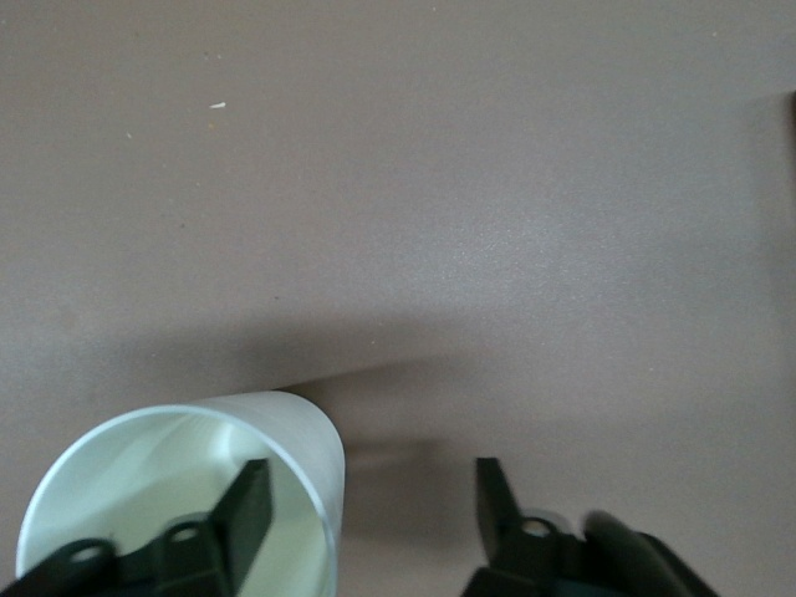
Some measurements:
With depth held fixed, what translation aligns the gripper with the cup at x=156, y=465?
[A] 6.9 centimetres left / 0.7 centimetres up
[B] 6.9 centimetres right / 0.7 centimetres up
[A]
